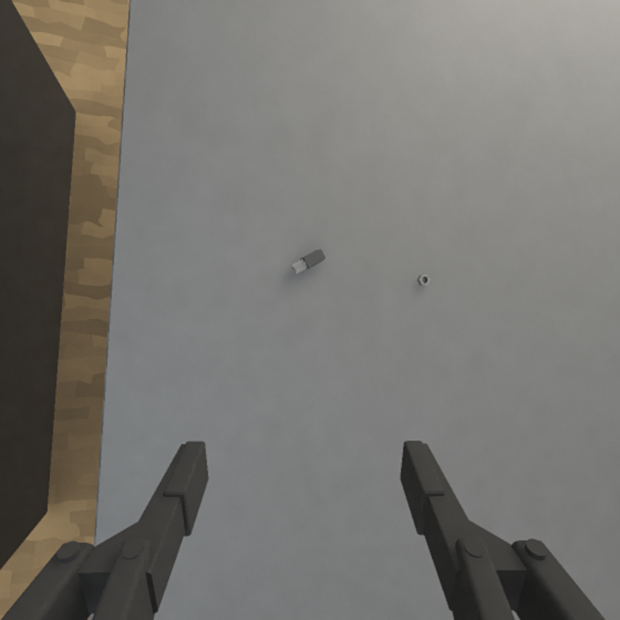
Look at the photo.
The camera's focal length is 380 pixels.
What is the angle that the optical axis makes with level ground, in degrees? 74
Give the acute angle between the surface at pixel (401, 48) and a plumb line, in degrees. 90
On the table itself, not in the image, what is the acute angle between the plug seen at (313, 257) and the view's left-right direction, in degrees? 30
